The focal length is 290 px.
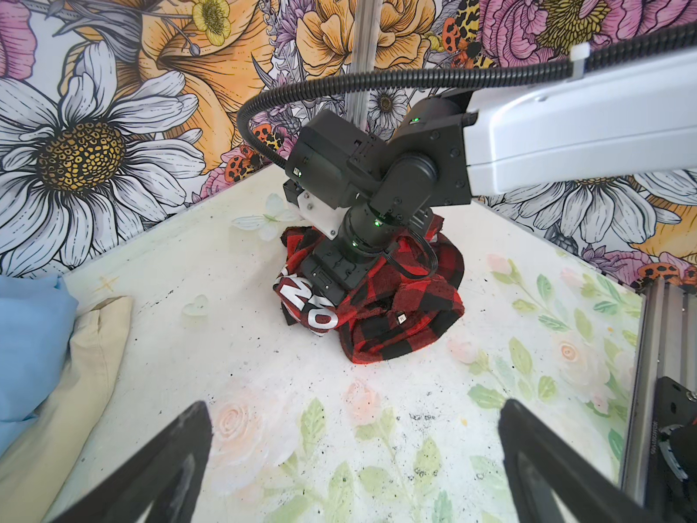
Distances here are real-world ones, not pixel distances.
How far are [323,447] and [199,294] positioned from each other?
26.0cm

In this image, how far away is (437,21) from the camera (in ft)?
1.792

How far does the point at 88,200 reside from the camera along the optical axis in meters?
0.429

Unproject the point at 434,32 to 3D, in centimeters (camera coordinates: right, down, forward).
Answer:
(17.2, -42.3, 56.0)

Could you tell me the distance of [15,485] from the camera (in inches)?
10.90

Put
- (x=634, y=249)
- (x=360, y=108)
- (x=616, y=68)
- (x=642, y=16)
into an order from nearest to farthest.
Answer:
(x=616, y=68)
(x=642, y=16)
(x=634, y=249)
(x=360, y=108)

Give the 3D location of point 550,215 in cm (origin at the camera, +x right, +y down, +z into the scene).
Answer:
(42.7, -9.1, 60.0)

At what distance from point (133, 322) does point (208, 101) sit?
334 mm

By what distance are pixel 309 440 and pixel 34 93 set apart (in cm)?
47.6

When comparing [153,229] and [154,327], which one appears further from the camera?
[153,229]

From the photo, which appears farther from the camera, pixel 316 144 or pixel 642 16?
pixel 642 16

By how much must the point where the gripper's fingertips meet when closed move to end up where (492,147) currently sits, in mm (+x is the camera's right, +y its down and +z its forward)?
(89, -116, 85)

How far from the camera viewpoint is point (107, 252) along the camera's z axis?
47.9 cm

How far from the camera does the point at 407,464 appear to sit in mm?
335

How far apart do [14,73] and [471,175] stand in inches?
18.46

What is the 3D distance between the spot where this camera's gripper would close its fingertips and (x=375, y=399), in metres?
0.300

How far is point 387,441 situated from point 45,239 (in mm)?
516

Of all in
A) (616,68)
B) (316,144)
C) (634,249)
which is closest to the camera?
(616,68)

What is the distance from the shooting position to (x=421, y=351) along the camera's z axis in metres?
0.413

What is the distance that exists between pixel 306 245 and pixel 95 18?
34.3 cm

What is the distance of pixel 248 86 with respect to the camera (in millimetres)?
519

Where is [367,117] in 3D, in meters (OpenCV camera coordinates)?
(0.053, -0.365, 0.782)

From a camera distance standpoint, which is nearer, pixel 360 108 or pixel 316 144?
pixel 316 144

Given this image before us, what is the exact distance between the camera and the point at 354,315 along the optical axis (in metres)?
0.381

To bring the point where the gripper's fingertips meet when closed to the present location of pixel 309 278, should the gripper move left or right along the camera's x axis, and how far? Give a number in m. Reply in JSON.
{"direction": "left", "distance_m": 0.048}

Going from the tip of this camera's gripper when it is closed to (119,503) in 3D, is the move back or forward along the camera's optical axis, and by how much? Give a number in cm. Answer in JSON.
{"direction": "back", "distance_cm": 3.4}

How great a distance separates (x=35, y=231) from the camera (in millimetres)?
402
